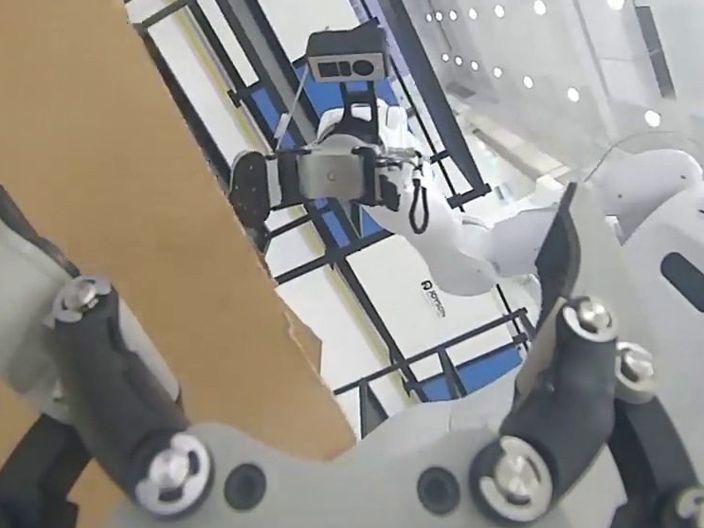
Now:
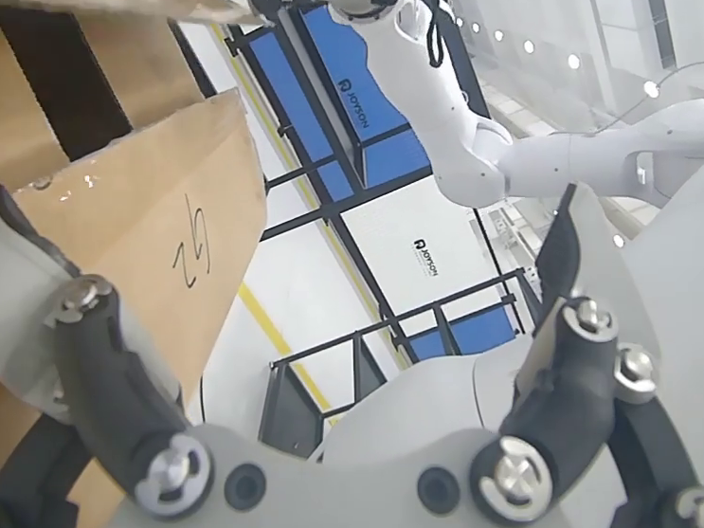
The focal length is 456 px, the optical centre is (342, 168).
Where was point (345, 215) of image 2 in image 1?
[351, 259]
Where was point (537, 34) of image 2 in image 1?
[535, 69]
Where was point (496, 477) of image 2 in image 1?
on the gripper
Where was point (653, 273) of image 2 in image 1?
hidden
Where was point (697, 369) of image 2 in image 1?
hidden
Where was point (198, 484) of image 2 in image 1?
on the gripper
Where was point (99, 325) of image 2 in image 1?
on the gripper
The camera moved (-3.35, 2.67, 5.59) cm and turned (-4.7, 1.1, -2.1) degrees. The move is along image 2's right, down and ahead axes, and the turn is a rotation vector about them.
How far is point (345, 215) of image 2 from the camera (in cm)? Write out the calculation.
Same point in image 1: (351, 259)
Lens distortion: small
Corrected for the turn = (351, 259) rotated by (4.7, -1.1, 2.1) degrees = (340, 221)
Parallax in y = 221 - 215 = 6 px, too small to triangulate
Estimated depth ≈ 357.4 cm
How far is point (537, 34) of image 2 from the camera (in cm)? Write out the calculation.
Same point in image 1: (535, 69)
Lens distortion: small
Corrected for the turn = (535, 69) rotated by (4.7, -1.1, 2.1) degrees = (533, 37)
Parallax in x = 533 - 537 = -4 px, too small to triangulate
Estimated depth ≈ 583.2 cm
